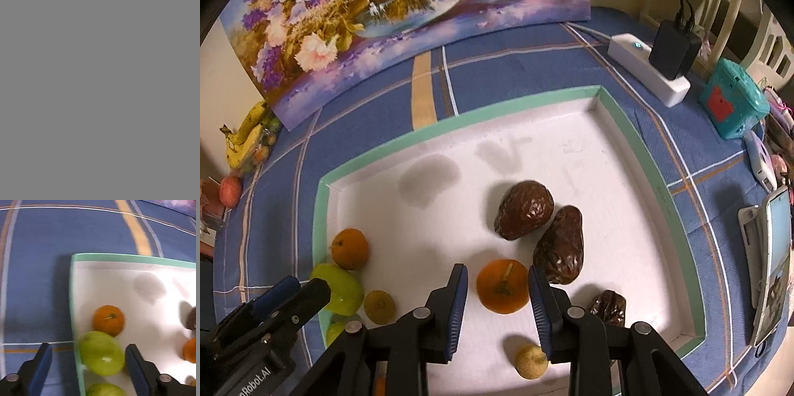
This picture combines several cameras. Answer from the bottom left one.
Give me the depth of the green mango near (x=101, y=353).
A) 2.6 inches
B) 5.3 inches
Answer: B)
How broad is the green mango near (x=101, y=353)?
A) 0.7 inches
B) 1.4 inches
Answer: B)
